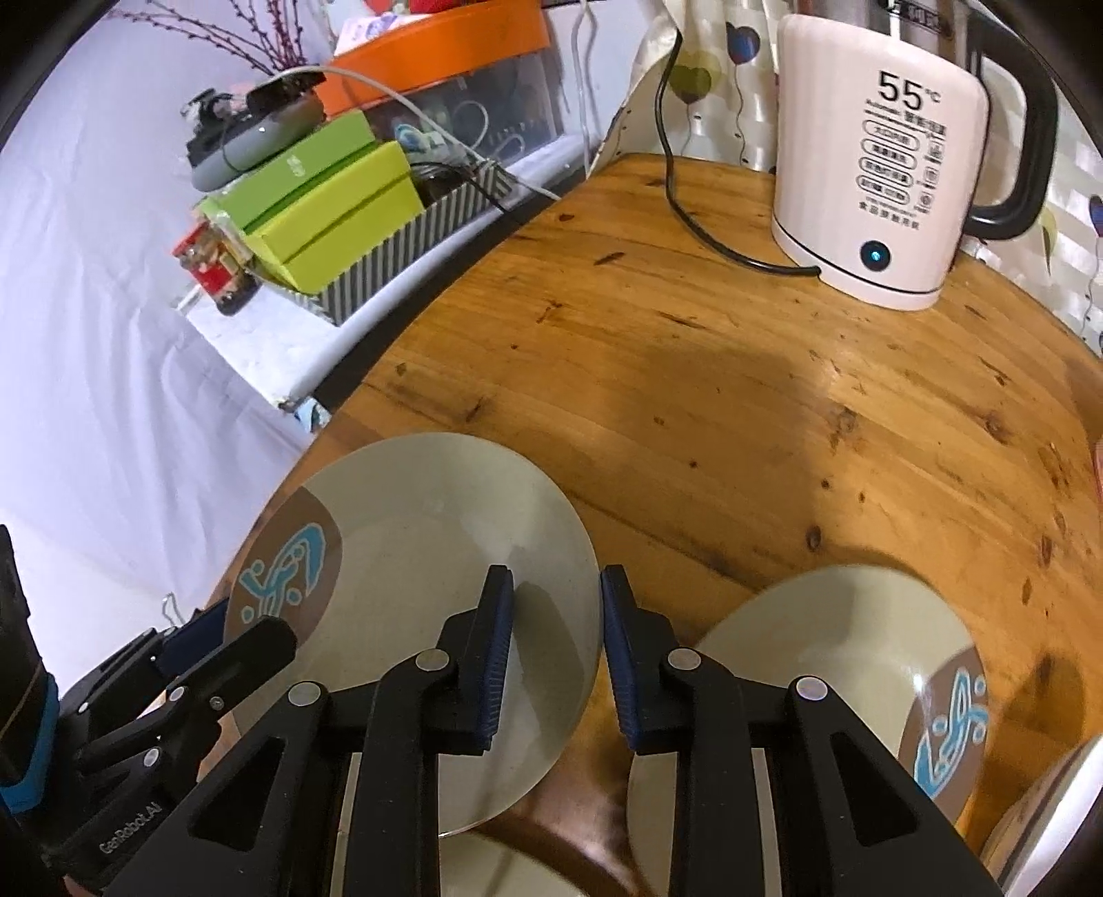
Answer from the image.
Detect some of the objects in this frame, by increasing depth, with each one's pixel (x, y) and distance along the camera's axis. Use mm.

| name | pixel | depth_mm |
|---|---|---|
| green box | [253, 200] | 244 |
| striped box | [339, 300] | 295 |

